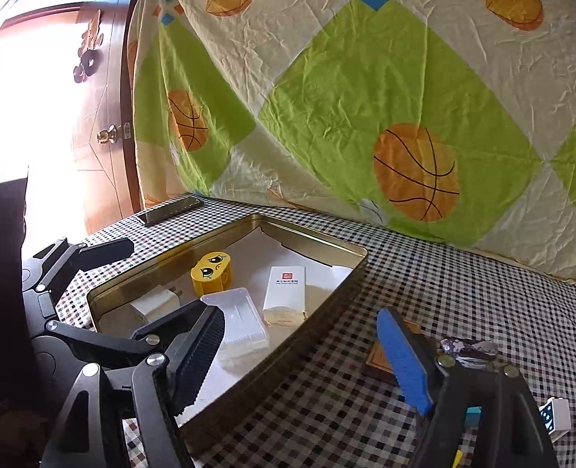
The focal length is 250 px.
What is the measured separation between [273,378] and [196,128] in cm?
54.7

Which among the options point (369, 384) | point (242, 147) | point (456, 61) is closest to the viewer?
point (369, 384)

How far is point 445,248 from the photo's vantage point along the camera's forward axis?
1.286 feet

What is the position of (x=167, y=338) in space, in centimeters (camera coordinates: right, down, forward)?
(-6.2, 5.2, 10.8)

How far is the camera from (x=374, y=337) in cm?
23.0

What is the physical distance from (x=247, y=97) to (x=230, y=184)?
0.203m

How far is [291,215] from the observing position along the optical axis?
509mm

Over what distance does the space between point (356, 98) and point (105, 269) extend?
495 millimetres

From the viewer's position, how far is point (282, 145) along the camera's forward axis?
0.465m

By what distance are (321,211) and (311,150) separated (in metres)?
0.130

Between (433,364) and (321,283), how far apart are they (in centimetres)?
24.3

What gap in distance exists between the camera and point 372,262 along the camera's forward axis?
35.9 centimetres

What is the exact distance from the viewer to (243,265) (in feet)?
1.099

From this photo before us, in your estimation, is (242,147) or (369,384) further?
(242,147)

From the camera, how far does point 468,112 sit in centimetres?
27.3

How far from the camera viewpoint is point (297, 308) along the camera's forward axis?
0.229 m

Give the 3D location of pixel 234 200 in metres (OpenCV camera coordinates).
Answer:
(-0.124, -0.078, 0.563)

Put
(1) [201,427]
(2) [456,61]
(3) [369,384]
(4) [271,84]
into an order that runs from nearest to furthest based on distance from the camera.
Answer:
1. (1) [201,427]
2. (3) [369,384]
3. (2) [456,61]
4. (4) [271,84]

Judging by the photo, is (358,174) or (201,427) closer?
(201,427)

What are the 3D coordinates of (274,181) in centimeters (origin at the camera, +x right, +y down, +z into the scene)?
(-2.9, -10.9, 51.1)

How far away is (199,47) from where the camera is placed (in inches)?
17.37

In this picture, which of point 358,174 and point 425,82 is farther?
point 358,174

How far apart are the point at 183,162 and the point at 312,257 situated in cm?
43.8
